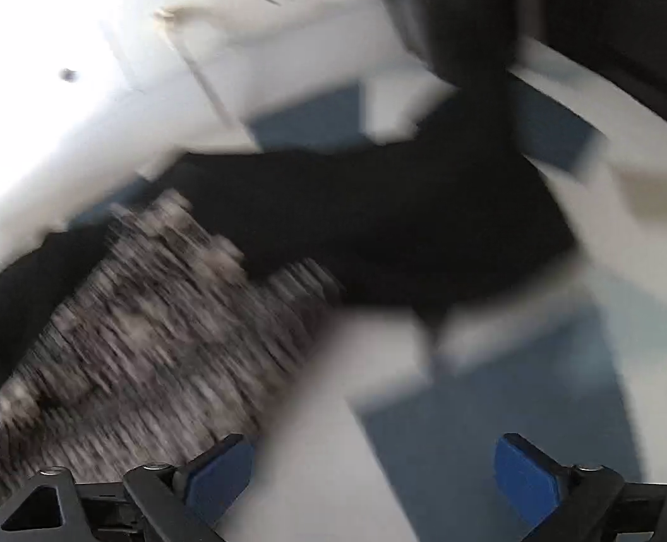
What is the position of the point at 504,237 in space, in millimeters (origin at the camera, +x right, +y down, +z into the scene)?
(76, -16, 202)

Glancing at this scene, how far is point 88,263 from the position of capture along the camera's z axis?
0.26 meters

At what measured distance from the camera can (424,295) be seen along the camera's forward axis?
0.673 feet

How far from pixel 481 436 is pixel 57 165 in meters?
0.40

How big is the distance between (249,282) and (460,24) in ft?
0.81

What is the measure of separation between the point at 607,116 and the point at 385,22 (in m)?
0.21

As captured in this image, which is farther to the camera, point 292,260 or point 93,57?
point 93,57

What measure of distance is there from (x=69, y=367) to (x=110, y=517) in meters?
0.17

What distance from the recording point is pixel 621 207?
0.737 feet

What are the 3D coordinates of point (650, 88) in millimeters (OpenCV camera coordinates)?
(234, -148, 284)

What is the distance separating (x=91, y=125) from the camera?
35.9cm

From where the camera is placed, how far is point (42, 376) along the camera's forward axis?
8.59 inches

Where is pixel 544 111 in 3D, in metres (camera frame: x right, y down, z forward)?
(0.144, -0.116, 0.297)

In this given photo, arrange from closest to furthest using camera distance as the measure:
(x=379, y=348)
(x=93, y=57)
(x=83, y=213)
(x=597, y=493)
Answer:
(x=597, y=493) < (x=379, y=348) < (x=93, y=57) < (x=83, y=213)

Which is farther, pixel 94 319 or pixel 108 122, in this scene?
pixel 108 122

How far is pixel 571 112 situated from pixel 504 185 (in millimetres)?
145

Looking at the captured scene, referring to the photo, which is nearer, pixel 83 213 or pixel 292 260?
pixel 292 260

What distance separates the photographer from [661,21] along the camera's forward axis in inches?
9.46

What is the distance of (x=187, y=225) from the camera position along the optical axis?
0.25 metres

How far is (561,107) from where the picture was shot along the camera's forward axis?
29.6 cm

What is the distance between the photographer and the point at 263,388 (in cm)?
19.5

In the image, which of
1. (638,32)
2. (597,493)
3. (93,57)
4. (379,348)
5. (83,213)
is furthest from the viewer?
(83,213)

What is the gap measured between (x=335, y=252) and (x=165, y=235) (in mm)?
96
